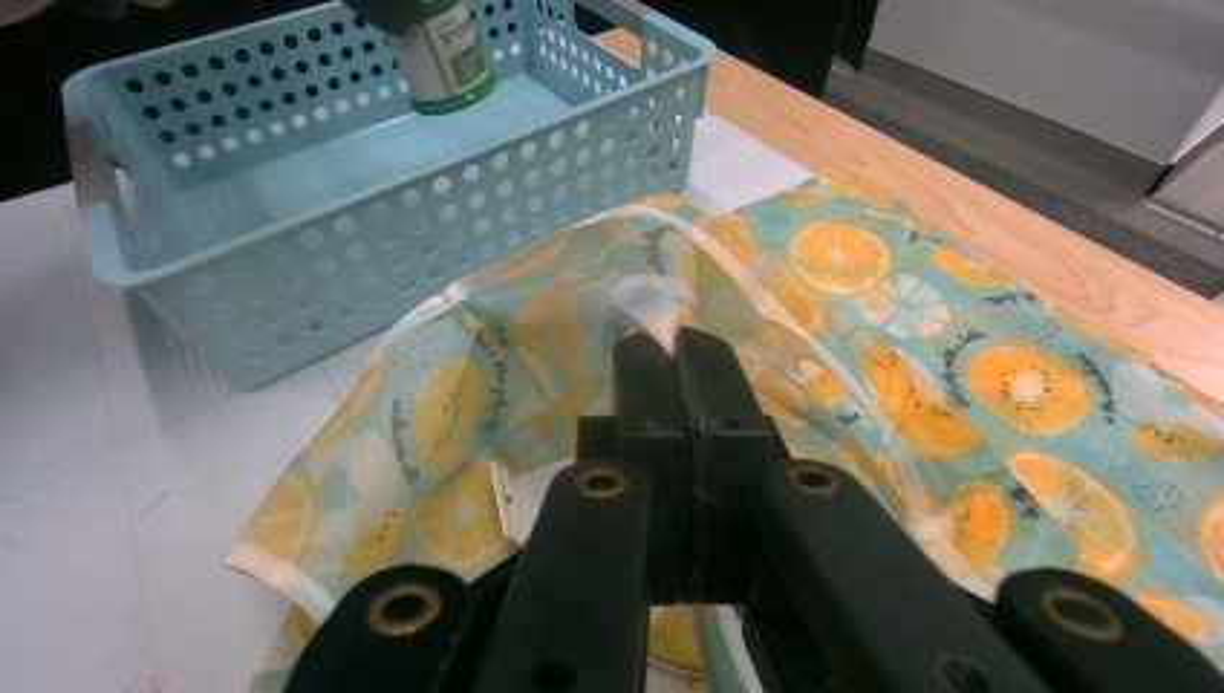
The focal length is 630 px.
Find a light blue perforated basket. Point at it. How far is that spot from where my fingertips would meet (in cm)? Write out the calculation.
Where the fingertips would meet: pixel (661, 382), depth ≈ 11.2 cm
Light blue perforated basket: pixel (347, 218), depth ≈ 26.0 cm
Forward = object depth - fingertip depth = 26.0 - 11.2 = 14.8 cm
Right of the fingertips ≈ -11.8 cm
Down from the fingertips ≈ -6.0 cm
Total distance = √(forward² + right² + down²) = √(14.8² + (-11.8)² + (-6.0)²) = 19.9 cm
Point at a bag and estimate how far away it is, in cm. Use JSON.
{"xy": [925, 359], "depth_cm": 28.2}
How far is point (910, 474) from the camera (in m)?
0.24
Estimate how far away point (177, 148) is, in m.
0.39
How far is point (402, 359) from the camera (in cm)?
20.6
